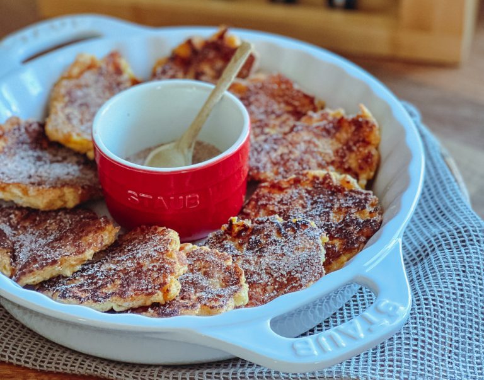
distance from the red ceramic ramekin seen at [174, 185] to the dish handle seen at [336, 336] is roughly thirteen centimetres
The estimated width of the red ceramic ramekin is ten centimetres.
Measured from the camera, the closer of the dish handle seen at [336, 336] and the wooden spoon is the dish handle.
